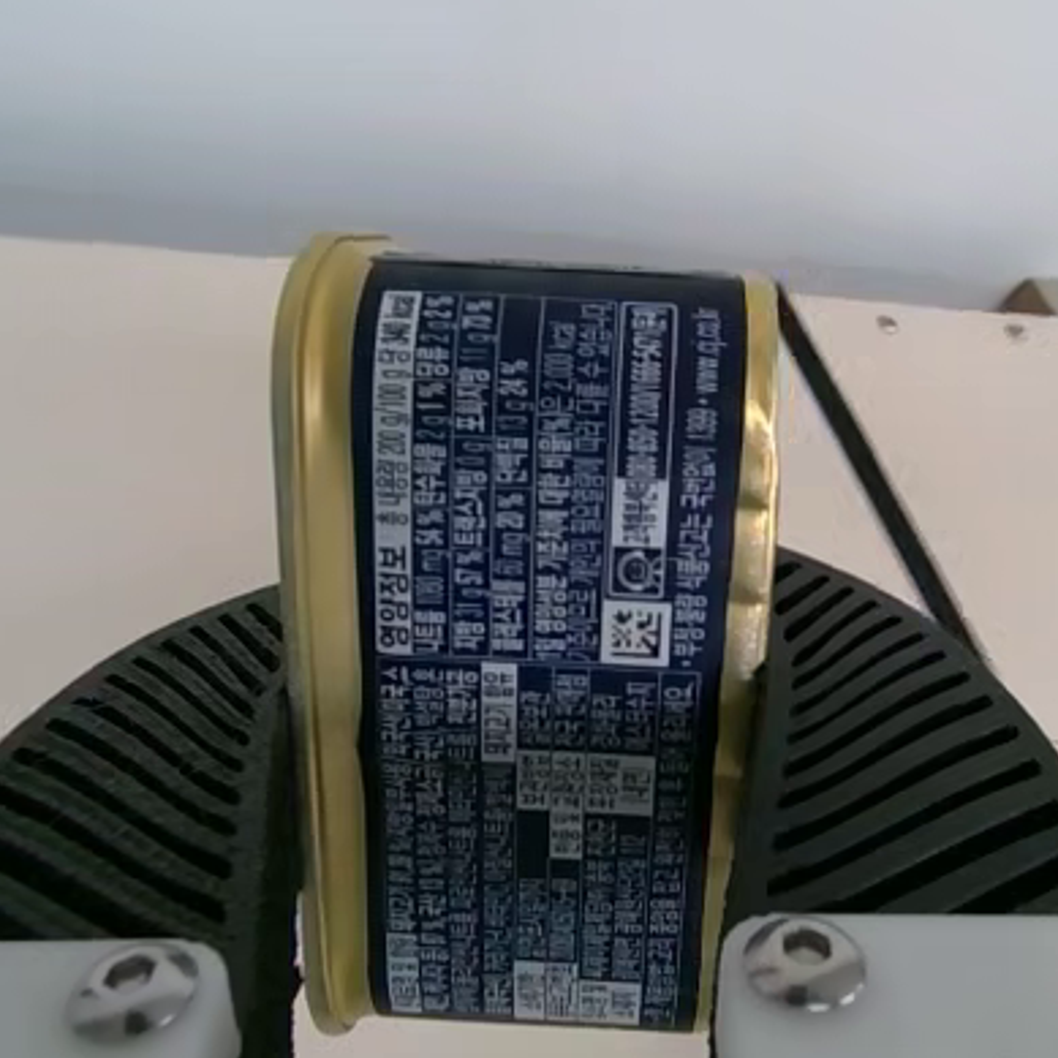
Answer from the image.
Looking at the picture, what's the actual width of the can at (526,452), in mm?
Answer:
roughly 47 millimeters
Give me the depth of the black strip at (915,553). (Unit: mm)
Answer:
I'd say 552 millimeters.
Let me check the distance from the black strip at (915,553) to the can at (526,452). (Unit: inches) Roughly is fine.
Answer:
My estimate is 19 inches.
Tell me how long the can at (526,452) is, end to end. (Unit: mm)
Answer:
Looks like 80 millimeters.
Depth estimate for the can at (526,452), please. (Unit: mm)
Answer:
Approximately 100 millimeters.
